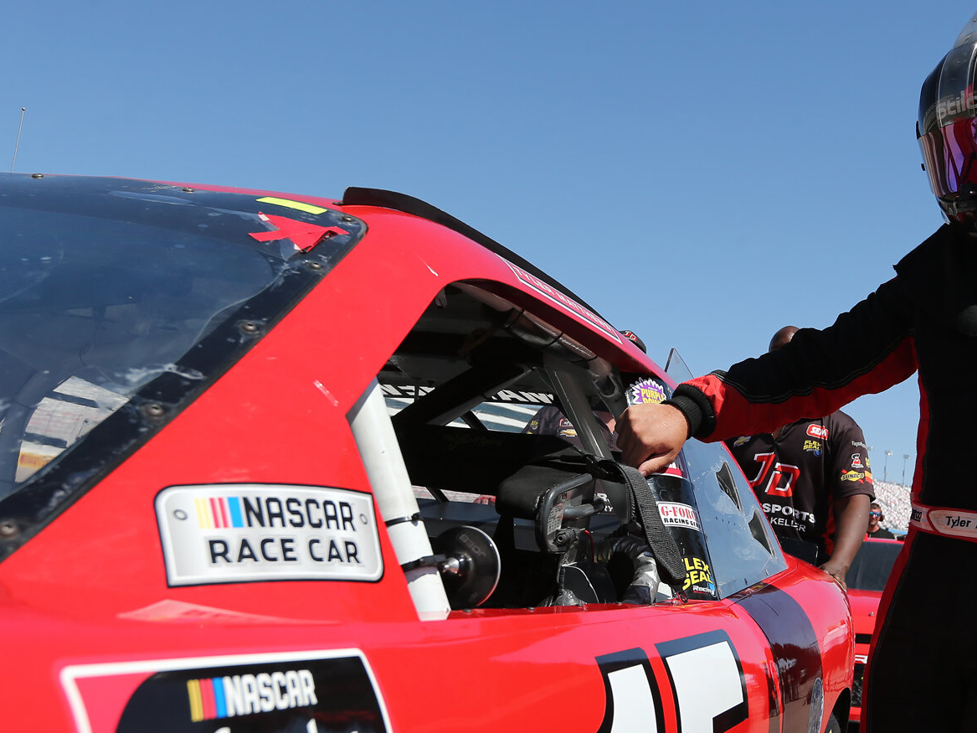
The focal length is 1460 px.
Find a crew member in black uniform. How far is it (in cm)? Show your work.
Pixel: (811, 483)
Edges: (772, 336), (842, 580)
Size in the image = sqrt((842 - 772)^2 + (580 - 336)^2) = 254 px
True size ≈ 67.7 cm
Distance = focal length * true size / size in the image = 1460 * 67.7 / 254 = 389.1 cm
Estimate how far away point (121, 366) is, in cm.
112.4
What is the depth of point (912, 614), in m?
1.80
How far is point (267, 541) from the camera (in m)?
1.09
